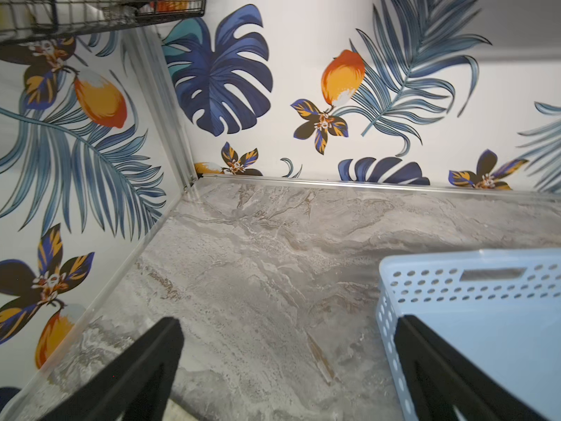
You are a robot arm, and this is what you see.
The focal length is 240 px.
Is the surface at x=23, y=58 farther from the camera than the surface at x=166, y=141, or is it the other way around?
The surface at x=166, y=141.
Tell me the distance from the viewpoint to the surface at x=112, y=367.
About 7.3 cm.
What's the camera's distance to the surface at x=154, y=112?
About 45.5 cm.
depth from camera for the surface at x=42, y=119
About 28.9 cm.
Can you tell how far the surface at x=328, y=37 is from the camera?
About 36.5 cm.
What is the depth value of the surface at x=451, y=256?
About 24.6 cm.
Find the real distance, not the image one, between the surface at x=154, y=112 and the surface at x=166, y=141.
About 5.8 cm.
